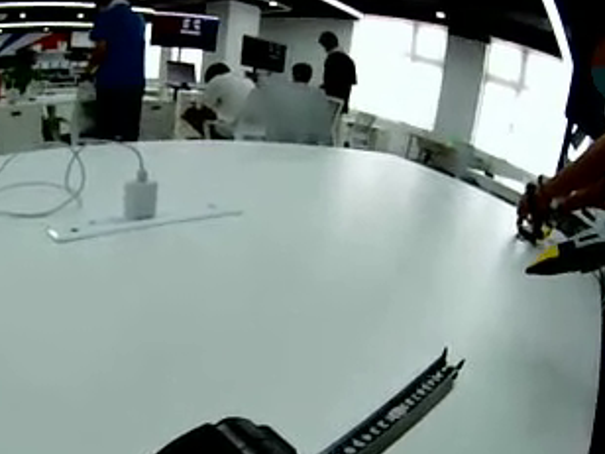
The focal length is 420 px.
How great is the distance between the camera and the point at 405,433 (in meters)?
0.272

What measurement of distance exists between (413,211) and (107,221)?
0.652m

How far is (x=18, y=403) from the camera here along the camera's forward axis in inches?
8.02

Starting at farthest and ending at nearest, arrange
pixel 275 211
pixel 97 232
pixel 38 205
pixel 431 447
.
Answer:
pixel 275 211, pixel 38 205, pixel 97 232, pixel 431 447

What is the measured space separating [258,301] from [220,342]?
0.274 ft

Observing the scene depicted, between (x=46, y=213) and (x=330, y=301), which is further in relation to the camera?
(x=46, y=213)

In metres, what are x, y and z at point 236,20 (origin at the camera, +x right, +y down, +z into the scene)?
(-0.838, -3.356, 6.130)

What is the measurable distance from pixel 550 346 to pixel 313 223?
40.2cm

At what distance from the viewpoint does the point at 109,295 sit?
34.8cm

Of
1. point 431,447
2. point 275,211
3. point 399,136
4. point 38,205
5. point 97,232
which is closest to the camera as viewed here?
point 431,447

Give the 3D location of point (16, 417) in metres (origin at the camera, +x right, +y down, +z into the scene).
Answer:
(-0.173, 0.113, 0.193)

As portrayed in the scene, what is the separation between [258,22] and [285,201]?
665.0 cm

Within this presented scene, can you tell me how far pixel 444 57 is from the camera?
528.7 cm

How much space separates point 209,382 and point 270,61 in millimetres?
4536

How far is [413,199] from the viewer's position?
3.445 ft

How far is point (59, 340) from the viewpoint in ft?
0.896

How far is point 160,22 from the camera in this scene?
3.606 metres

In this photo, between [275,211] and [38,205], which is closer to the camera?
[38,205]

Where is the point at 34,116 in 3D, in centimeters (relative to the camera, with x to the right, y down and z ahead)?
(-201.5, -98.5, 275.5)

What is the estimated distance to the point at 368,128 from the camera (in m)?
5.672

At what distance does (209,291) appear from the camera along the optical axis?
39.4 cm

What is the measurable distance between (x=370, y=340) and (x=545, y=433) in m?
0.195

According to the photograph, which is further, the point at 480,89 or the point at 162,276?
the point at 480,89
